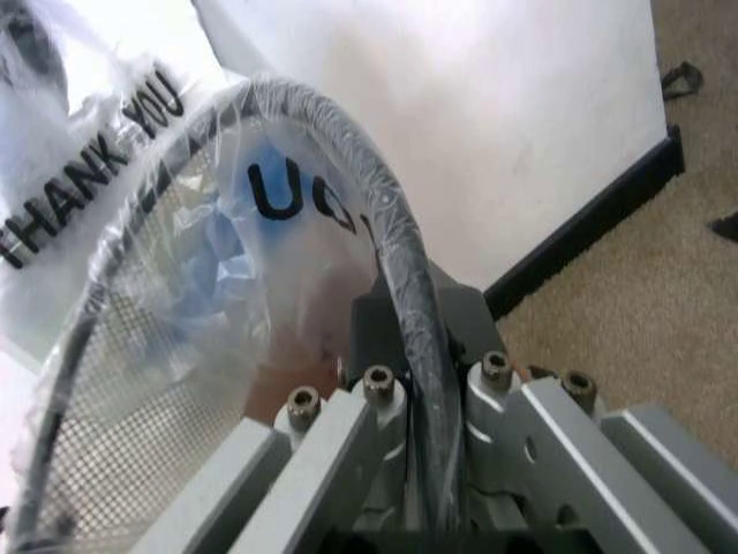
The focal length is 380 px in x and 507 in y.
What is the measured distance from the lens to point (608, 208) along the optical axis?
0.506m

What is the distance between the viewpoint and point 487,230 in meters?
0.493

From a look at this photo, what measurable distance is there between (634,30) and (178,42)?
470 millimetres

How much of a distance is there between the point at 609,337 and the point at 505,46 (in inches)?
11.44

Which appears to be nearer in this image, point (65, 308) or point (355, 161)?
point (355, 161)

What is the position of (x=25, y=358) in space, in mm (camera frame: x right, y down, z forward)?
(-319, 55, 352)

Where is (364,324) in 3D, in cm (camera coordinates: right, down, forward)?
(0.0, 0.9, 10.6)

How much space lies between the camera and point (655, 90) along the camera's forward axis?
1.494ft

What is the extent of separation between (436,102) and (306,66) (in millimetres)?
143

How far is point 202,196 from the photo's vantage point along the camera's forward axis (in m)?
0.176

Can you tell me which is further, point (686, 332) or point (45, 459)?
point (686, 332)

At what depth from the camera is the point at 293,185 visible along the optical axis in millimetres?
160

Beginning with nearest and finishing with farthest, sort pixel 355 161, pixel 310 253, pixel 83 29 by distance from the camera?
pixel 355 161 → pixel 310 253 → pixel 83 29

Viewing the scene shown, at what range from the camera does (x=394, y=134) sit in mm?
417

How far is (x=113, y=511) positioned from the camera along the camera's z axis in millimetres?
186

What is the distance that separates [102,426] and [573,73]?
49.9 cm

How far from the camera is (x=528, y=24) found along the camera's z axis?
39.4 centimetres

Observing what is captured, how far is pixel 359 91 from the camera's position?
0.391 meters

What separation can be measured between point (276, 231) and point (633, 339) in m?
0.455

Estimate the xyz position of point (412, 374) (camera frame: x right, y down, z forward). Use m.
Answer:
(0.012, 0.018, 0.095)

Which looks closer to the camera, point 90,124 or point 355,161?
point 355,161

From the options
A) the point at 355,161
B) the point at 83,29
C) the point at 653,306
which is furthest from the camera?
the point at 653,306

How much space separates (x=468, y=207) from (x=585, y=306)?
0.614 feet
